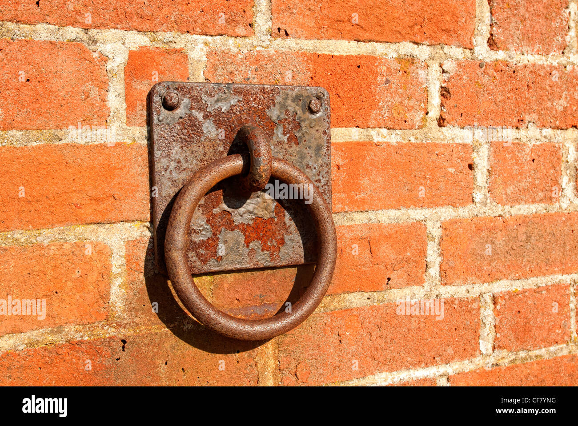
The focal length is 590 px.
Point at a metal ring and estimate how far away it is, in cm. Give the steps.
Pixel: (182, 246)
Edge pixels: (185, 183), (303, 320)
Size in the image = √((303 − 185)² + (320 − 183)²) = 181 px
Real size ≈ 14.2 cm
Distance = focal length × real size / size in the image = 590 × 14.2 / 181 = 46.3 cm
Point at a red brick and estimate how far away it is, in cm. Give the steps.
Pixel: (340, 78)
Edge pixels: (208, 58), (427, 99)
Size in the image = √((427 − 208)² + (99 − 58)²) = 223 px
Real size ≈ 20.3 cm
Distance = focal length × real size / size in the image = 590 × 20.3 / 223 = 53.7 cm
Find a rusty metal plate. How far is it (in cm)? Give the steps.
Pixel: (225, 204)
Edge pixels: (213, 83), (262, 267)
Size in the image = √((262 − 213)² + (267 − 83)²) = 190 px
Real size ≈ 16.0 cm
Distance = focal length × real size / size in the image = 590 × 16.0 / 190 = 49.7 cm
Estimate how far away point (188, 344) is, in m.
0.509
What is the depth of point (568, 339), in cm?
63.7
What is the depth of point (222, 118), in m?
0.494
